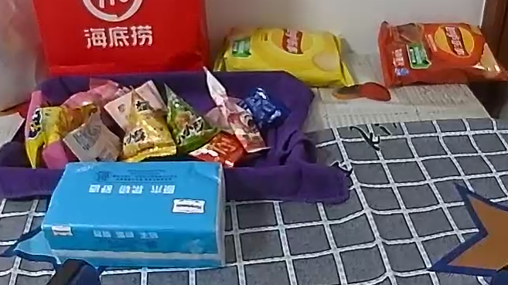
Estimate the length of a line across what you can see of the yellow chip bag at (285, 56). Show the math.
True span ≈ 16.7 cm
Edge pixels: (223, 51), (343, 61)
Span in pixels = √((343 − 223)² + (61 − 51)²) = 120 px
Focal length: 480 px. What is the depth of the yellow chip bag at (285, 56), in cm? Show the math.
Depth = focal length × true span / span in pixels = 480 × 16.7 / 120 = 66.8 cm
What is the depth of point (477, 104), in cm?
64.3
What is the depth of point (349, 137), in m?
0.554
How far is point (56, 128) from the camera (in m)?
0.456
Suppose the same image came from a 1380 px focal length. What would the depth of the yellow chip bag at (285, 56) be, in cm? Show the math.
Depth = focal length × true span / span in pixels = 1380 × 16.7 / 120 = 192.1 cm
